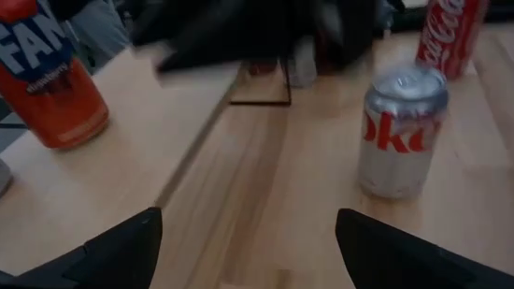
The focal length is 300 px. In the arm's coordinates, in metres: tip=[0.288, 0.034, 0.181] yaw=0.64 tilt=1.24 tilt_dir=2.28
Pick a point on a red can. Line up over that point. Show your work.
Red can: at (456, 15)
Going straight down, the gripper lands: below the picture
Gap right in the picture ~ 0.273 m
Gap up in the picture ~ 0.339 m
Picture right, in the arm's axes = (cos(yaw), sin(yaw)) = (cos(0.64), sin(0.64)) = (0.802, 0.597)
Picture up, in the arm's axes = (-sin(yaw), cos(yaw)) = (-0.597, 0.802)
Move = gap right * picture right + gap up * picture up = 0.273 * (0.802, 0.597) + 0.339 * (-0.597, 0.802) = (0.017, 0.435) m
Goal = tip + move = (0.288, 0.034) + (0.017, 0.435) = (0.305, 0.469) m
Distance to move = sqrt(0.017**2 + 0.435**2) = 0.435 m
Lined up to begin with (within 0.02 m)? 0.435 >= 0.02, so no
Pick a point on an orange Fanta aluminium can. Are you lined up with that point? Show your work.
Orange Fanta aluminium can: at (7, 33)
Going straight down, the gripper lands: below the picture
Gap right in the picture ~ -0.142 m
Gap up in the picture ~ 0.134 m
Picture right, in the arm's axes = (cos(yaw), sin(yaw)) = (cos(0.64), sin(0.64)) = (0.802, 0.597)
Picture up, in the arm's axes = (-sin(yaw), cos(yaw)) = (-0.597, 0.802)
Move = gap right * picture right + gap up * picture up = -0.142 * (0.802, 0.597) + 0.134 * (-0.597, 0.802) = (-0.194, 0.023) m
Goal = tip + move = (0.288, 0.034) + (-0.194, 0.023) = (0.094, 0.057) m
Distance to move = sqrt((-0.194)**2 + 0.023**2) = 0.195 m
Lined up (within 0.02 m)? 0.195 >= 0.02, so no
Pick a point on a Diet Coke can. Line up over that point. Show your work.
Diet Coke can: at (406, 94)
Going straight down, the gripper lands: below the picture
Gap right in the picture ~ 0.129 m
Gap up in the picture ~ 0.155 m
Picture right, in the arm's axes = (cos(yaw), sin(yaw)) = (cos(0.64), sin(0.64)) = (0.802, 0.597)
Picture up, in the arm's axes = (-sin(yaw), cos(yaw)) = (-0.597, 0.802)
Move = gap right * picture right + gap up * picture up = 0.129 * (0.802, 0.597) + 0.155 * (-0.597, 0.802) = (0.011, 0.201) m
Goal = tip + move = (0.288, 0.034) + (0.011, 0.201) = (0.299, 0.235) m
Distance to move = sqrt(0.011**2 + 0.201**2) = 0.201 m
Lined up to begin with (within 0.02 m)? 0.201 >= 0.02, so no
